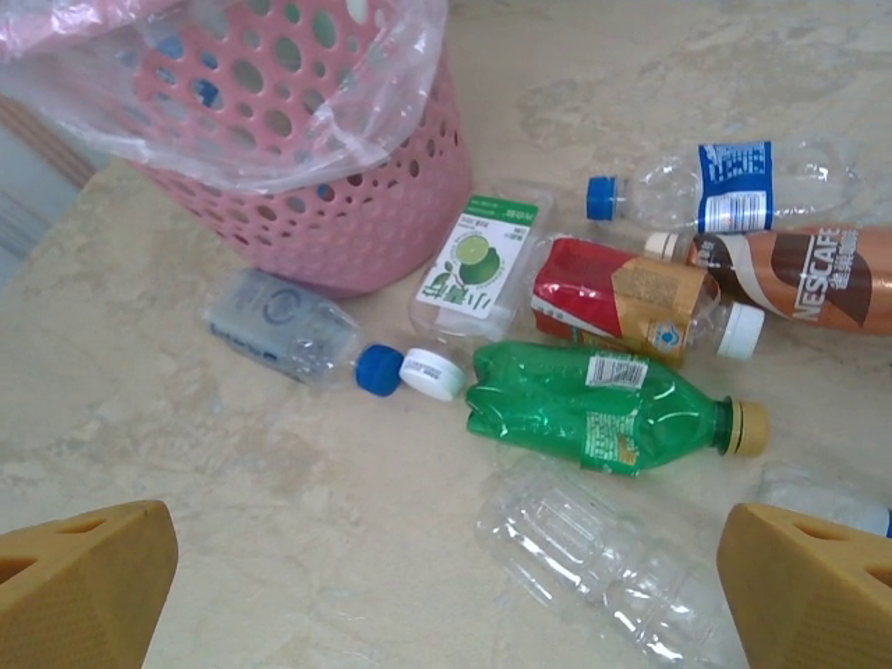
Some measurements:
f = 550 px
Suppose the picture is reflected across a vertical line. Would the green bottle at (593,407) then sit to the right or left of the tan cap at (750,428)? right
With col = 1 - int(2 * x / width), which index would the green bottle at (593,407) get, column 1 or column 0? column 0
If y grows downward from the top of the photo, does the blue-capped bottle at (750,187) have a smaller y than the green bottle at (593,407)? yes
